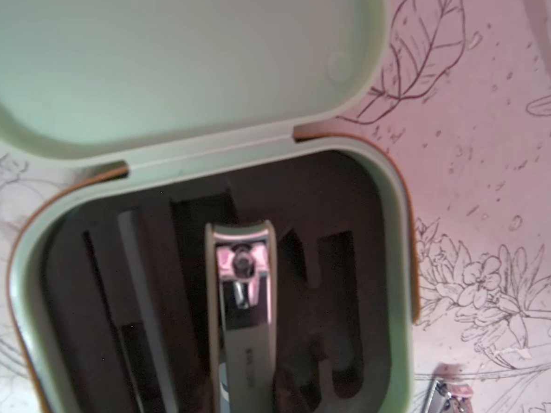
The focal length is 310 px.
Up or down: which image direction moves the gripper away from the nail clipper at pixel (243,305)? Answer in JSON.
Answer:
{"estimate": "down"}
To bring the open mint case at pixel (400,276) into line with the stationary gripper, toward which side of the picture should it be moved? Answer in JSON.
Answer:
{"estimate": "left"}
quick one: does the nail clipper at pixel (243,305) move right or left to get to the open mint case at pixel (400,276)? Answer in JSON.
Answer:
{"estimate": "right"}
